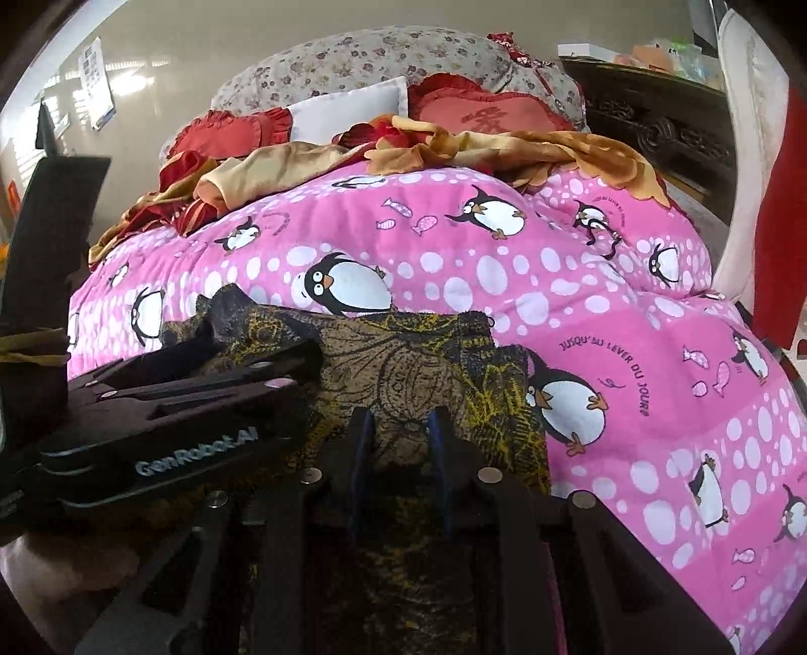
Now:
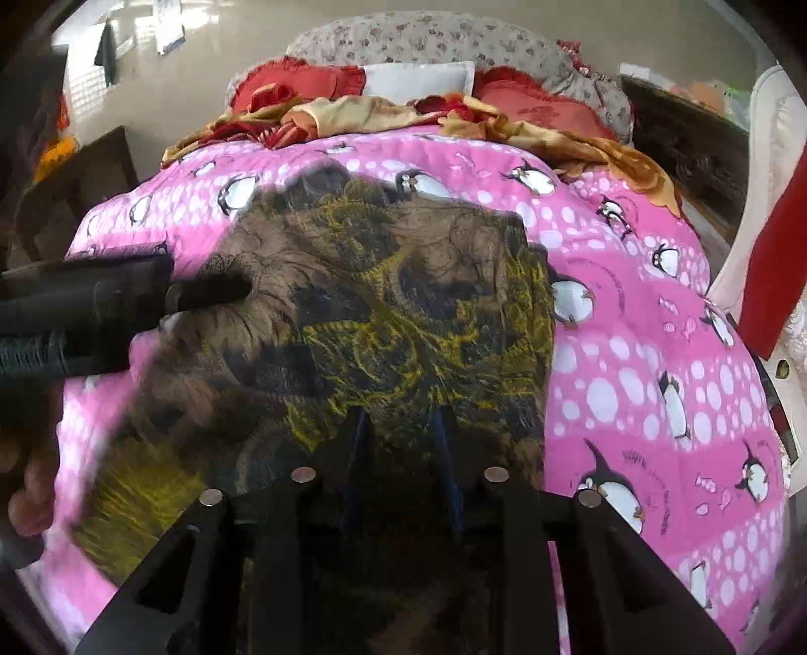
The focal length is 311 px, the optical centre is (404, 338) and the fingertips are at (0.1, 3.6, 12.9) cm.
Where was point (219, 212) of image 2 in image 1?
[135, 341]
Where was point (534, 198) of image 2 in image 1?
[500, 245]
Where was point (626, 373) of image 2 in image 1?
[654, 509]
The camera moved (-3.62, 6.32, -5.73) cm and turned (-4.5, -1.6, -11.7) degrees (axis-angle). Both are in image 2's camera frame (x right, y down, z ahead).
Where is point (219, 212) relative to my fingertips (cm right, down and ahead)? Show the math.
Match in image 1: (135, 341)
Lens distortion: too large to triangulate
Estimated depth ≈ 24.6 cm
Right of the camera ≈ -18.0 cm
Down from the camera ≈ -12.2 cm
Offset = (right, down, depth) - fingertips = (-18.0, -12.2, 24.6) - (0.1, 3.6, 12.9) = (-18.1, -15.8, 11.7) cm
Would the fingertips close on that exact spot? no
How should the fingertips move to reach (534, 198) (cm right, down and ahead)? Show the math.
Match in image 1: (500, 245)
Lens distortion: too large to triangulate
Estimated depth ≈ 23.3 cm
Right of the camera ≈ 11.2 cm
Down from the camera ≈ -12.1 cm
Offset = (right, down, depth) - fingertips = (11.2, -12.1, 23.3) - (0.1, 3.6, 12.9) = (11.1, -15.7, 10.4) cm
Would the fingertips close on that exact spot? no
